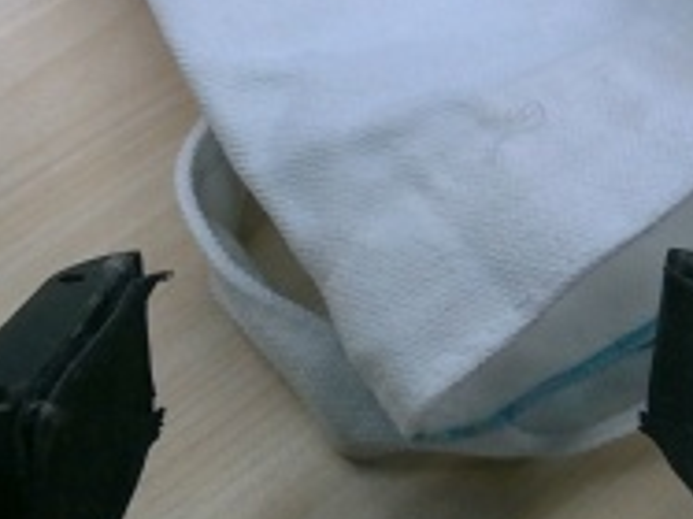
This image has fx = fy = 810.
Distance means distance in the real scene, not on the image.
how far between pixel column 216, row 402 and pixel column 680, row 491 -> 3.3 inches
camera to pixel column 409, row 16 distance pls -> 6.6 inches
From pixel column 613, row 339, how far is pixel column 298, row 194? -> 2.4 inches
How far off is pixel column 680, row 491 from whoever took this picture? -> 5.3 inches
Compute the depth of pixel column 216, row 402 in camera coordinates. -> 6.1 inches
